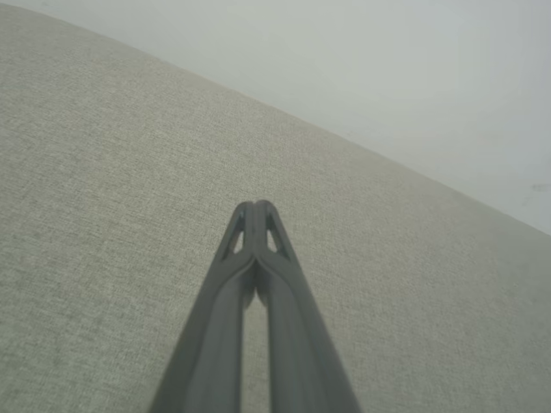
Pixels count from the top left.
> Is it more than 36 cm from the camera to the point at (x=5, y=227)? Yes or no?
no
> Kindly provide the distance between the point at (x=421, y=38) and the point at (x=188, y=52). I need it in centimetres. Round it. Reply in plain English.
Estimated: 43 cm.
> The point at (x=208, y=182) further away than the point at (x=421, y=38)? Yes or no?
no
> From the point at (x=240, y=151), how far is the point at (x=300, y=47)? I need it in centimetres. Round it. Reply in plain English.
About 37 cm apart.
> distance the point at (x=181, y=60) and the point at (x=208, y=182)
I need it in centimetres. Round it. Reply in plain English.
approx 45 cm
